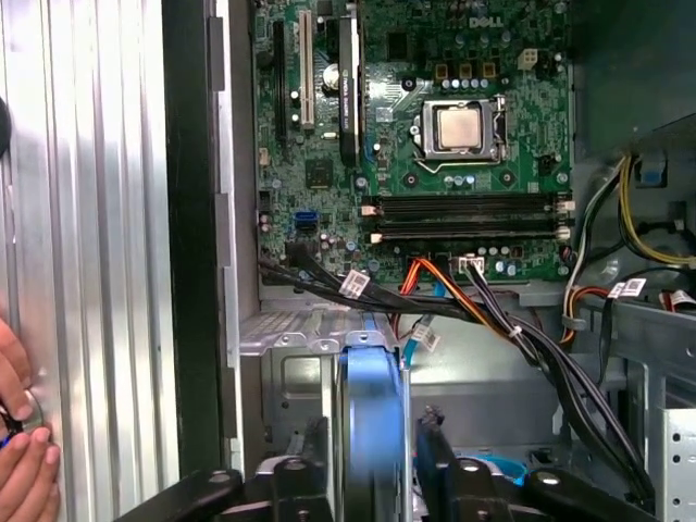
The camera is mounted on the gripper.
[request] Measure how far the grey metal drive cage seen at (x=295, y=338) and the green motherboard seen at (x=396, y=149) are from each other. Report lengths in mm.
[reply] 193 millimeters.
[request] Measure how far the surface at (x=174, y=308) and the surface at (x=579, y=94) are from each other. Report lengths in mm.
[reply] 336 millimeters.
[request] Measure how far the surface at (x=331, y=173) and the surface at (x=380, y=275) are from each other. Report lengths in mm.
[reply] 88 millimeters.
[request] Measure how far the surface at (x=211, y=263) and the surface at (x=313, y=457) are from each other. Report lengths in mm.
[reply] 99 millimeters.
[request] What's the distance to the surface at (x=331, y=173) from the camera position? Report lengths in mm.
[reply] 334 millimeters.
[request] Work out whether the grey metal drive cage seen at (x=295, y=338) or the green motherboard seen at (x=396, y=149) is the more distant one.
[reply] The green motherboard.
[request] Measured from the camera, is the surface at (x=313, y=457) farther than the surface at (x=650, y=346)?
[reply] No.
